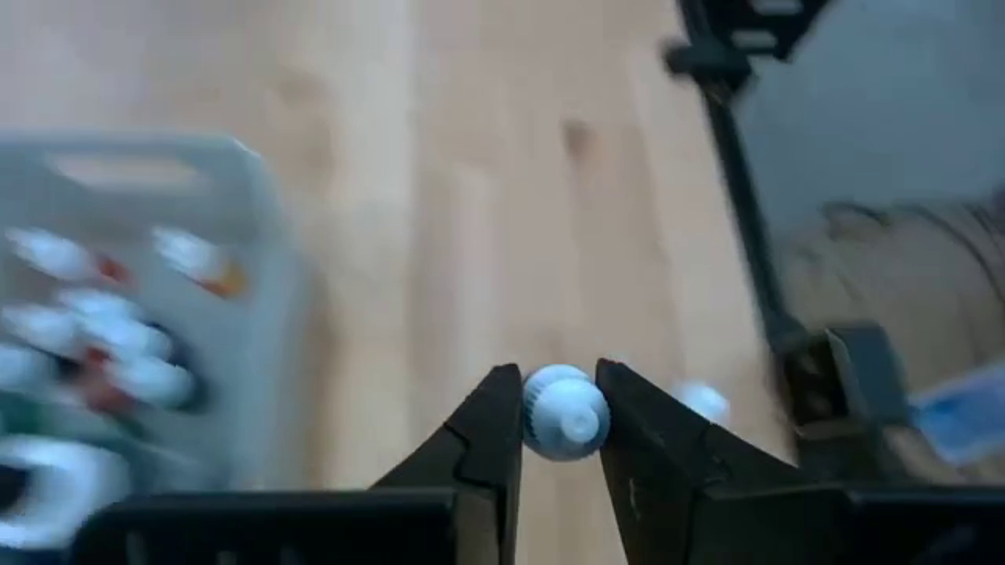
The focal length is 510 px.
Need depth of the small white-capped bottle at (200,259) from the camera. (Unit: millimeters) around 236 millimeters
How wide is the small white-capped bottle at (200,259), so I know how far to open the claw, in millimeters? around 18 millimeters
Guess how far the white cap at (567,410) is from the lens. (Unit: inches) around 3.4 inches
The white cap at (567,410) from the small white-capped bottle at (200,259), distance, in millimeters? around 217 millimeters
